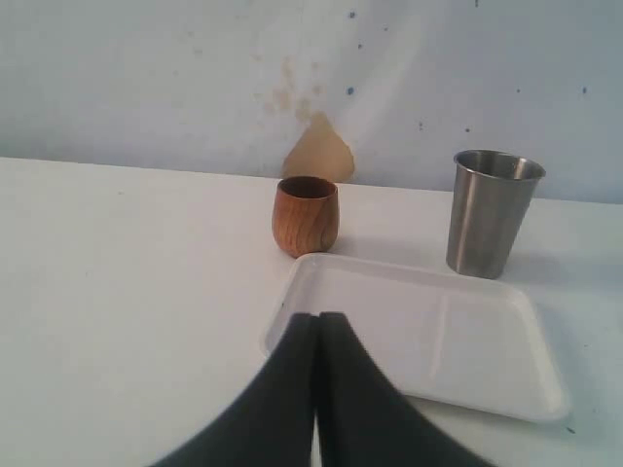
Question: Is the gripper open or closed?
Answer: Closed

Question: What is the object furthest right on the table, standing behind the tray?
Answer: A metal cup

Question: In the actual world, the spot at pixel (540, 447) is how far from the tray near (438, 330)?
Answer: 12.2 centimeters.

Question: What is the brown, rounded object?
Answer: It is a wooden cup.

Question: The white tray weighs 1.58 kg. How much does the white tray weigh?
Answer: 1.58 kg

